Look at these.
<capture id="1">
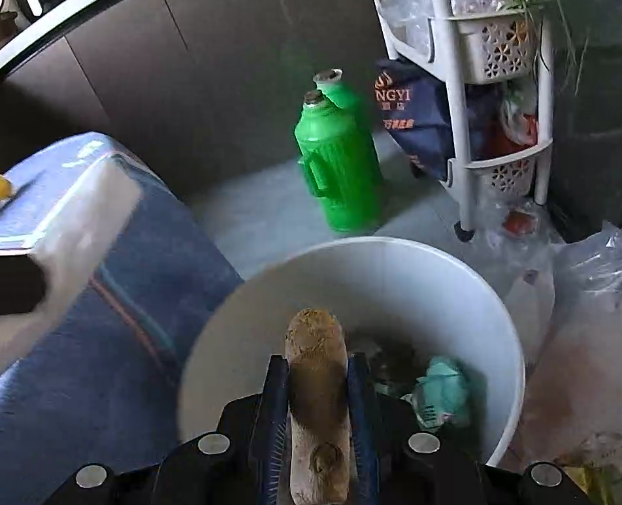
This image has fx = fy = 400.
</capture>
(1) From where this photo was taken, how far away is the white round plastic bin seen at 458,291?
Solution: around 234mm
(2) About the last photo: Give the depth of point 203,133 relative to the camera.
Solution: around 1114mm
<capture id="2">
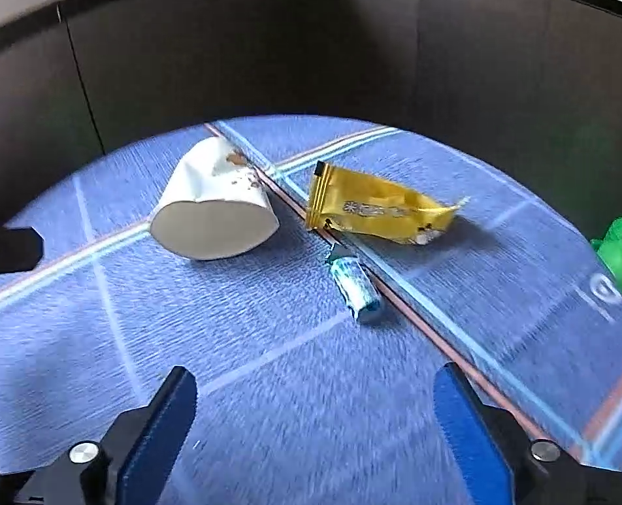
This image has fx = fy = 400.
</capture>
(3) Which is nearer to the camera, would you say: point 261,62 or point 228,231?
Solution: point 228,231
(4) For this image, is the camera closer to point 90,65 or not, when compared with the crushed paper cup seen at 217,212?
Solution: nope
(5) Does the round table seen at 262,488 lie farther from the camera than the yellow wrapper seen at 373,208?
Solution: nope
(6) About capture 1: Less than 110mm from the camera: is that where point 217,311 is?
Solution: nope
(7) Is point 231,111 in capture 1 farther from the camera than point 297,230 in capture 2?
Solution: yep
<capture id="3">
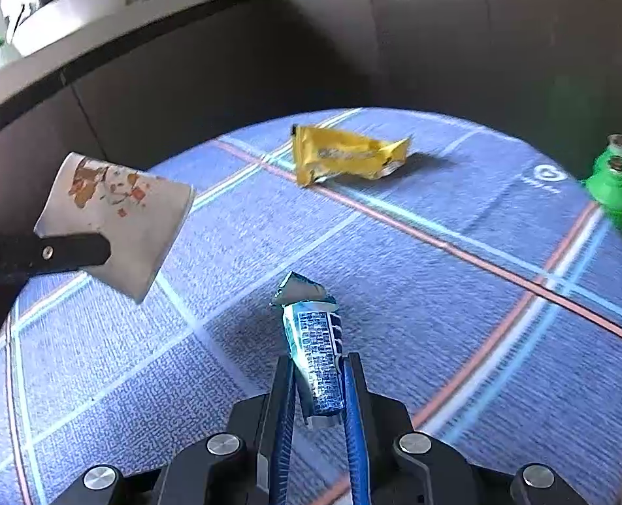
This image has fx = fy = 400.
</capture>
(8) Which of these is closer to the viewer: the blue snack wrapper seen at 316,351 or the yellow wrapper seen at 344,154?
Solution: the blue snack wrapper
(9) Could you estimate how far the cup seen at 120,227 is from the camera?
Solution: around 219mm
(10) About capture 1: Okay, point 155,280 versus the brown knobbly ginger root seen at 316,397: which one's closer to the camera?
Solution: the brown knobbly ginger root seen at 316,397
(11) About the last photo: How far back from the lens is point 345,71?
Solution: around 1070mm
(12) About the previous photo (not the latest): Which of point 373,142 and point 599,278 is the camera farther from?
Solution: point 373,142
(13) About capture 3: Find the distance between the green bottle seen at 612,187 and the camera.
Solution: around 634mm
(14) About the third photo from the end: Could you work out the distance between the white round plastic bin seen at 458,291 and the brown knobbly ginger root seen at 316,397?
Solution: around 150mm
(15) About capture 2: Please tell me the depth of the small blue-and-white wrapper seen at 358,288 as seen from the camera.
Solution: around 224mm
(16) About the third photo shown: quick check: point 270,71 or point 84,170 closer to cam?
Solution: point 84,170
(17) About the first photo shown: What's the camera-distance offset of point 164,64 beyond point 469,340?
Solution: around 721mm
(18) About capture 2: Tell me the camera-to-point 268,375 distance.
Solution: around 205mm
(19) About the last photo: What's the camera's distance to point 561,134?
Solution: around 920mm
